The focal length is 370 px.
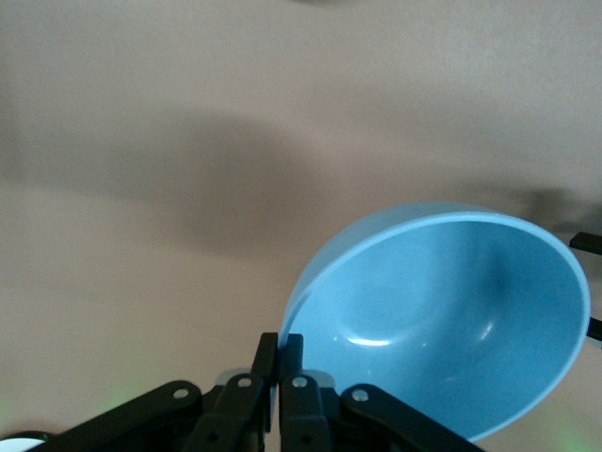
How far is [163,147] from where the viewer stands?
12.74 inches

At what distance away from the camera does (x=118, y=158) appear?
327 millimetres

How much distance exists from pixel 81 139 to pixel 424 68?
0.988ft

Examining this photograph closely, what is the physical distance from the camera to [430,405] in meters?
0.20

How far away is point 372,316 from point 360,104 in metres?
0.19

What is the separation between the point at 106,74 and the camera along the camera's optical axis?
11.60 inches

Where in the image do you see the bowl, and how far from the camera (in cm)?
(442, 314), 20.0 cm

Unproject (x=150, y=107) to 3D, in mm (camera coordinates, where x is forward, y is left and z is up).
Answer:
(308, 130, 104)

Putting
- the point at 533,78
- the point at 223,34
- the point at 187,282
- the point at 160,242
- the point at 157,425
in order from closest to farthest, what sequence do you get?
the point at 157,425 < the point at 223,34 < the point at 533,78 < the point at 160,242 < the point at 187,282

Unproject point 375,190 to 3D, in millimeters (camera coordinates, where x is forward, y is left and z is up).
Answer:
(350, -69, 38)

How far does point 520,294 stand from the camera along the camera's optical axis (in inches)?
6.77

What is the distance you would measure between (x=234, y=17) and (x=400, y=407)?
0.29 m

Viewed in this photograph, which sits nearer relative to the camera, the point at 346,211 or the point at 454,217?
the point at 454,217

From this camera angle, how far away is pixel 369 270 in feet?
0.62

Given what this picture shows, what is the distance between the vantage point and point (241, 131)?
1.048 feet

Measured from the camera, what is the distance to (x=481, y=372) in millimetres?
189

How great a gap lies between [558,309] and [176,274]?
13.29 inches

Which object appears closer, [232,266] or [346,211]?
[346,211]
